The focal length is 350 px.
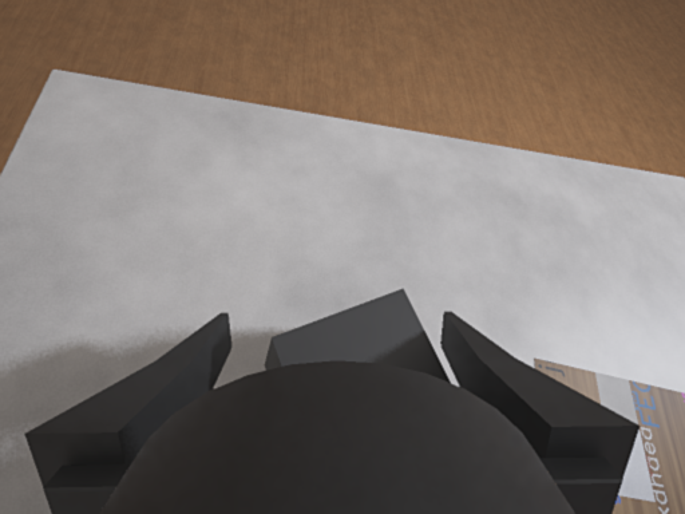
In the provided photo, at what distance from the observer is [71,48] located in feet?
3.81

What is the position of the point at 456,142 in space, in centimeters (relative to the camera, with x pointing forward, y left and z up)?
(27.9, -9.2, 9.2)

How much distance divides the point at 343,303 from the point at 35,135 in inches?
7.78

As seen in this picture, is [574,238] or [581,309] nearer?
[581,309]

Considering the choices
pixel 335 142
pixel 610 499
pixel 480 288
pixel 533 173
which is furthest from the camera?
pixel 533 173

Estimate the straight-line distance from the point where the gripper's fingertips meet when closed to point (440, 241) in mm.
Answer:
117

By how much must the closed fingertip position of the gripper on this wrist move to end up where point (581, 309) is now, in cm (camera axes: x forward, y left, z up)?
(9.0, -16.5, -0.6)

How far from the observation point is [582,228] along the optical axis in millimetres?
271

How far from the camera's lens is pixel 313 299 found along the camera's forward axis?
0.19 m

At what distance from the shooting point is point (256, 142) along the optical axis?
0.758ft

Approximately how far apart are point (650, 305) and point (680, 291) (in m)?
0.04

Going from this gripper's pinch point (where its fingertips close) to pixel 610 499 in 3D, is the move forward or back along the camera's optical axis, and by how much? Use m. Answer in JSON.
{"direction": "back", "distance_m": 0.076}

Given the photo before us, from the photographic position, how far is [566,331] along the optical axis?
22.6cm

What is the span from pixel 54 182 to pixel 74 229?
1.26 inches

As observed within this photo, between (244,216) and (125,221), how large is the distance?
0.06 m

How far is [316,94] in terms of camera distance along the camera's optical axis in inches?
53.07

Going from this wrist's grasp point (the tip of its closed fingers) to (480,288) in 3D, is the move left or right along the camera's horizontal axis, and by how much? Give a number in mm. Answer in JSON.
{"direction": "right", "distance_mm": 92}

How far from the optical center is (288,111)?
0.25 m

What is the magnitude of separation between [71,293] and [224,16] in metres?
1.63

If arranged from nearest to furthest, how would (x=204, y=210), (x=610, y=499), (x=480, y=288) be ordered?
1. (x=610, y=499)
2. (x=204, y=210)
3. (x=480, y=288)

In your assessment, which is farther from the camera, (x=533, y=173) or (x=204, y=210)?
(x=533, y=173)

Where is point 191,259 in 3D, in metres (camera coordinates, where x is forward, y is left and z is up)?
(0.187, 0.081, -0.001)

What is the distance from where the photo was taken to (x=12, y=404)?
0.470ft

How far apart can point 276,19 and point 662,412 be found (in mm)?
1755

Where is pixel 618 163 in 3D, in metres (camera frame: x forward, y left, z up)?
(1.631, -1.296, 0.436)

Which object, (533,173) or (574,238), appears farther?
(533,173)

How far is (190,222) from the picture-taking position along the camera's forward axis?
0.643 ft
